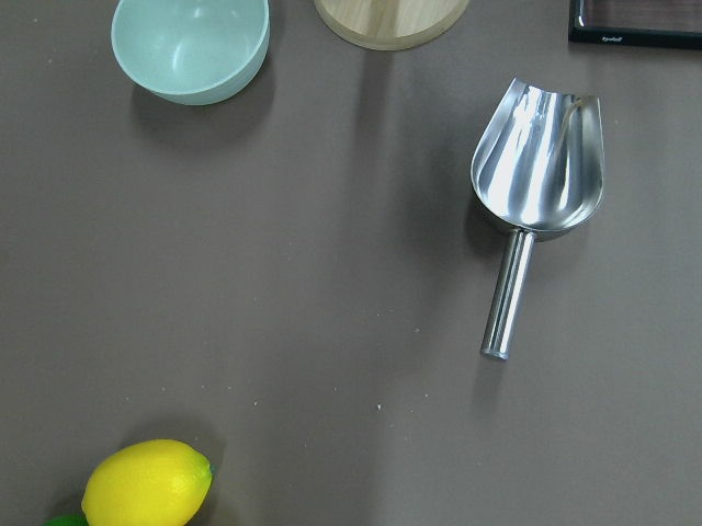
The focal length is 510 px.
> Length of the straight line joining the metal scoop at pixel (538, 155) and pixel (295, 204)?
about 20.1 cm
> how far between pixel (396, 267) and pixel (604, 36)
about 26.7 cm
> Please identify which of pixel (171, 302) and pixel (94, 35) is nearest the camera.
pixel (171, 302)
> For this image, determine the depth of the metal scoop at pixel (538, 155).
about 40.1 cm
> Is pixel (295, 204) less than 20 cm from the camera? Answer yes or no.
no
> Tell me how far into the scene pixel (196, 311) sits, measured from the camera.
about 42.2 cm
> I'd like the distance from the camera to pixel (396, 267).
about 41.4 cm
